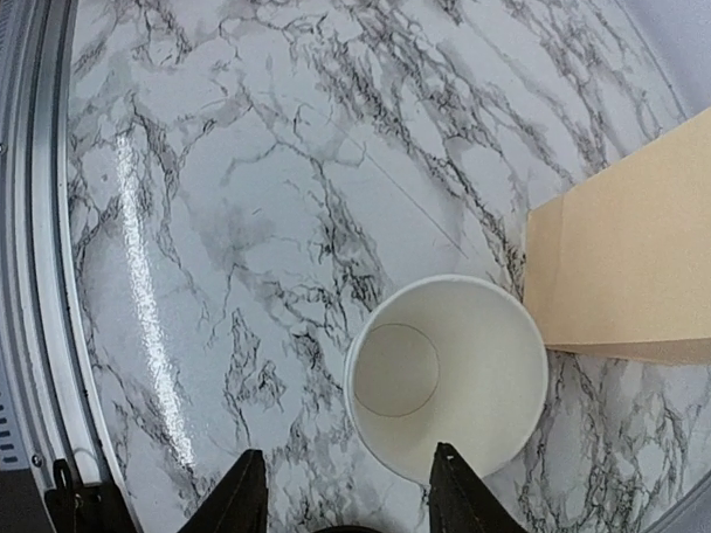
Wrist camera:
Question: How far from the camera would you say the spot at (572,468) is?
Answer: 28.1 cm

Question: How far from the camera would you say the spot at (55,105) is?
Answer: 27.6 cm

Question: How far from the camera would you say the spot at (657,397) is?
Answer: 30.7 cm

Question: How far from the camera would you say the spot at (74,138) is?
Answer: 27.2 cm

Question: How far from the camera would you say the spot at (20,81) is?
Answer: 27.5 cm

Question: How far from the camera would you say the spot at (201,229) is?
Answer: 27.5 cm

